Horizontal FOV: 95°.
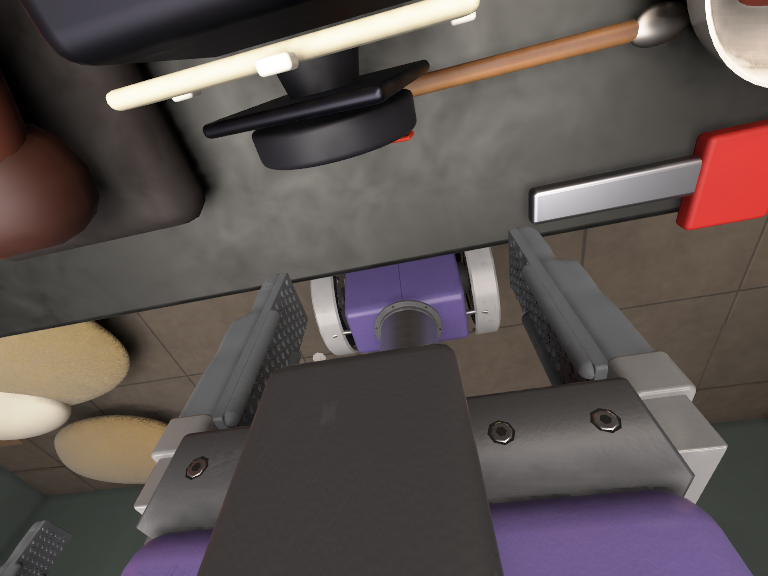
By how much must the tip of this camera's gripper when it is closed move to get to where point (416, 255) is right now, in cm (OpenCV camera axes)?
(3.3, -3.5, 27.2)

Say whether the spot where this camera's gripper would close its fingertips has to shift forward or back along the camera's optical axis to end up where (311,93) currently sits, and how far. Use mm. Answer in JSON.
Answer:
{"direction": "forward", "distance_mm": 41}

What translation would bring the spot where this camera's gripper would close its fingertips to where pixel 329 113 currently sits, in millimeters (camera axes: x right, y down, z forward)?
(-33, -80, 14)

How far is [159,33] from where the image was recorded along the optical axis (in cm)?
16.6

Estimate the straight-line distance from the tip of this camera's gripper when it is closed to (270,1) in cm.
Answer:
13.7

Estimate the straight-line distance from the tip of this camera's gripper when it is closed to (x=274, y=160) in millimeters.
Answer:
106

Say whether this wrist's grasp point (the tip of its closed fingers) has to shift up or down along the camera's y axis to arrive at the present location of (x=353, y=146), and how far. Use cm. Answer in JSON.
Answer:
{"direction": "up", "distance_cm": 7.1}

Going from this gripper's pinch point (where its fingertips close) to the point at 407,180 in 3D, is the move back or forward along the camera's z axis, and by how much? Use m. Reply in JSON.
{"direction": "forward", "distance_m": 0.220}

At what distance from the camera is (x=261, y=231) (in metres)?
0.415

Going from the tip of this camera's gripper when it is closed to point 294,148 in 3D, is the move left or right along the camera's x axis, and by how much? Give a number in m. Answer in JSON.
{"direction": "left", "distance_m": 0.055}

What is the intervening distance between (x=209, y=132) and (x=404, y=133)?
0.109 meters

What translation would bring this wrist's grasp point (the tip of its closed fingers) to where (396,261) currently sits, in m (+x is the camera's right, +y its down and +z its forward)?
(0.009, -0.028, 0.278)

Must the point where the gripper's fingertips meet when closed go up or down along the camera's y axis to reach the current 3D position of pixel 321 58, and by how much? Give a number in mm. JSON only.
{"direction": "up", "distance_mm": 117}

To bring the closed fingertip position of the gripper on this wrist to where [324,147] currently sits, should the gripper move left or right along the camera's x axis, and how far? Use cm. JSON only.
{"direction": "left", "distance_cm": 3.8}

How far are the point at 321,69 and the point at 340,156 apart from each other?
1.91 inches

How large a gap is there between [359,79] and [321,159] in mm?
65

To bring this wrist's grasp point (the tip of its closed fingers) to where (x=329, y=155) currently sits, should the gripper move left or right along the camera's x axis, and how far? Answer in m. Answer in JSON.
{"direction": "left", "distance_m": 0.036}

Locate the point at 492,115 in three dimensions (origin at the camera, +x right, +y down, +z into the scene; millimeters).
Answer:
(105, -166, 341)

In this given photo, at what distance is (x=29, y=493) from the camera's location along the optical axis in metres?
2.340

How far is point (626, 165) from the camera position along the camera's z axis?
366 millimetres
